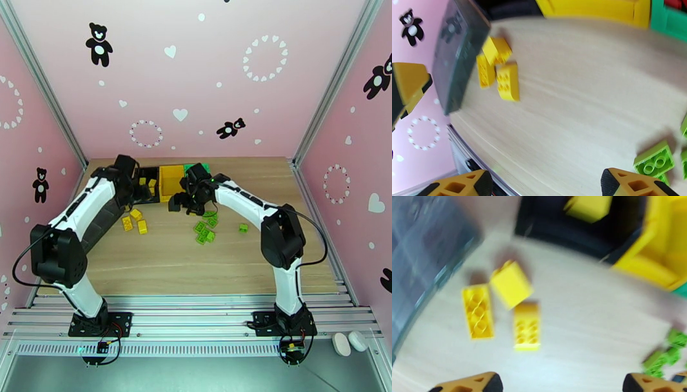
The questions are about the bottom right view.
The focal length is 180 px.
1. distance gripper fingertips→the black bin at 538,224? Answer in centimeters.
13.9 cm.
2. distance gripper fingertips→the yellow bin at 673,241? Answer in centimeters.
27.0 cm.
